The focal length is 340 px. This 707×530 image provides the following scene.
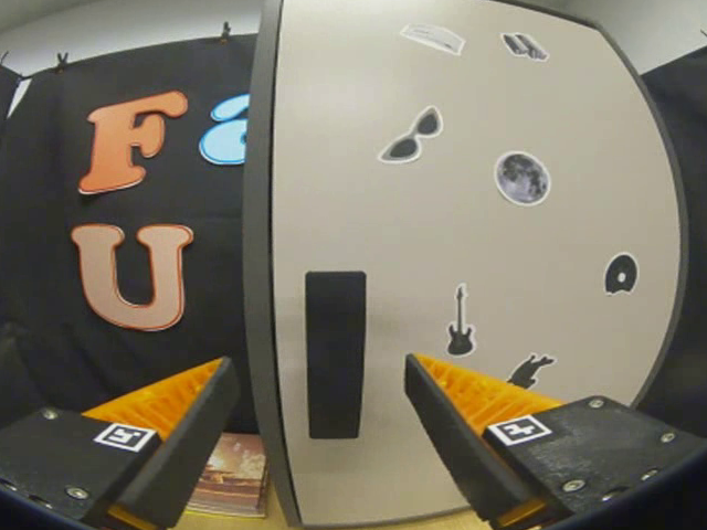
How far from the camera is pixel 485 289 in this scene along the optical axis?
0.739 feet

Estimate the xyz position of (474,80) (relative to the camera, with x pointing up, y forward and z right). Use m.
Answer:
(0.164, 0.214, 0.104)

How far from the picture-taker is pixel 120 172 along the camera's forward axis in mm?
576

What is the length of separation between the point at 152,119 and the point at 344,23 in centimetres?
60.3

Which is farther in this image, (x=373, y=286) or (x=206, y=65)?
(x=206, y=65)

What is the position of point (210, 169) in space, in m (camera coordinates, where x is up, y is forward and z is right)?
(0.219, 0.609, -0.287)

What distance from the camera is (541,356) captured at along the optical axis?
0.237 metres

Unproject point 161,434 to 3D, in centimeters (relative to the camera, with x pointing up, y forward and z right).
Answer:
(-6.2, 7.6, -5.6)

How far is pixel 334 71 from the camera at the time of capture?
0.201 m

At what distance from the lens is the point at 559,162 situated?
22.5 centimetres

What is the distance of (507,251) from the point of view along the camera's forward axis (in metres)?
0.225

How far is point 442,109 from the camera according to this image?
0.213m

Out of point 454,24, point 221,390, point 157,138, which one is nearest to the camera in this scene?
point 221,390

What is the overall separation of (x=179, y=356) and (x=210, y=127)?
1.840 feet

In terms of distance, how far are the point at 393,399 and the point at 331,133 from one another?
0.700 feet

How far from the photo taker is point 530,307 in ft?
0.760

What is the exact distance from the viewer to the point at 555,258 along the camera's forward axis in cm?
23.1

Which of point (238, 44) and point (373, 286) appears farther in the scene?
point (238, 44)

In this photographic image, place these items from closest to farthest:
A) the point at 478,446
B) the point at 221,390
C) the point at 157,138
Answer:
the point at 478,446
the point at 221,390
the point at 157,138

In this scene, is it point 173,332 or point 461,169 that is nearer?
point 461,169

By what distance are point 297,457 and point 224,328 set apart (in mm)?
460

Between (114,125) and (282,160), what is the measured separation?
68.5 centimetres

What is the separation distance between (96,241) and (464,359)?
744mm
